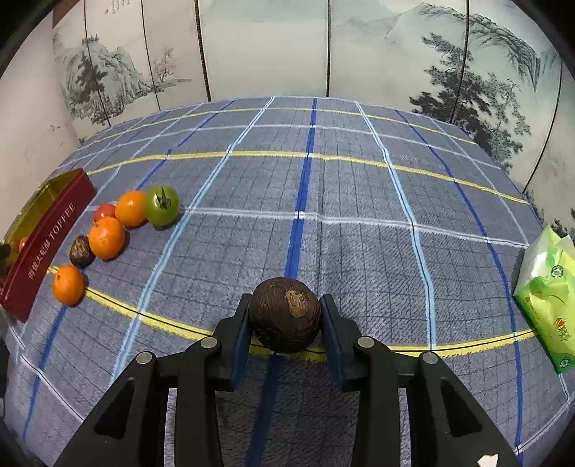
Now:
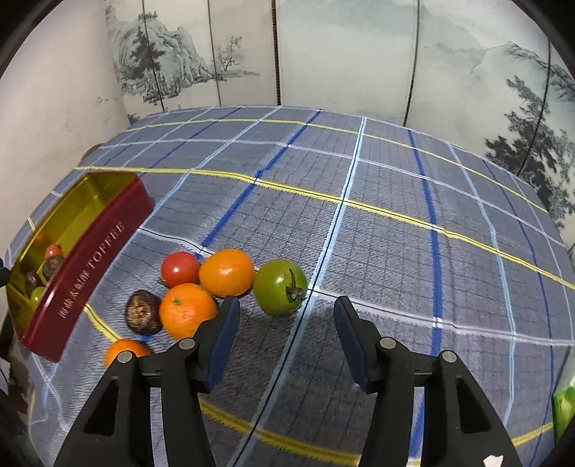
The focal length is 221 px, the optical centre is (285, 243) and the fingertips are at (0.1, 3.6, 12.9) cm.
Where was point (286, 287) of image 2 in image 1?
[157, 198]
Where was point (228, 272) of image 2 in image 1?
[130, 203]
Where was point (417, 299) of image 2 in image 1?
[279, 201]
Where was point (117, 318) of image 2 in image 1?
[67, 262]
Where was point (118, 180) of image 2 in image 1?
[69, 176]
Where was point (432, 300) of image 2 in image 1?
[296, 201]
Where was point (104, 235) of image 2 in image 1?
[60, 213]
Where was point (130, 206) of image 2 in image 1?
[79, 191]
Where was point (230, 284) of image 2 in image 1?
[132, 212]
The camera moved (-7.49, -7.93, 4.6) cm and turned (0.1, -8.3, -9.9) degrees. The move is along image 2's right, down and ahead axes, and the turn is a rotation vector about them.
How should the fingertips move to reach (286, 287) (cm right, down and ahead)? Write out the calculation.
Same point in image 1: (157, 198)
Lens distortion: too large to triangulate
Depth ≈ 12.8 cm
Right of the camera = (x − centre x) × depth / focal length = (286 − 285) × 12.8 / 221 = 0.1 cm
Down from the camera = (y − centre y) × depth / focal length = (287 − 243) × 12.8 / 221 = 2.5 cm
From the fingertips = (right, down, depth) − fingertips = (0.1, 2.5, 12.8) − (0.1, 3.6, 12.9) = (0.0, -1.1, -0.1) cm
Is that point where the fingertips would close? maybe
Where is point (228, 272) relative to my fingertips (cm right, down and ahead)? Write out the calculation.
Same point in image 1: (130, 203)
Lens distortion: too large to triangulate
Depth ≈ 14.1 cm
Right of the camera ≈ -3.8 cm
Down from the camera ≈ 1.9 cm
From the fingertips = (right, down, depth) − fingertips = (-3.8, 1.9, 14.1) − (0.1, 3.6, 12.9) = (-3.9, -1.7, 1.2) cm
Is that point where the fingertips would close? no
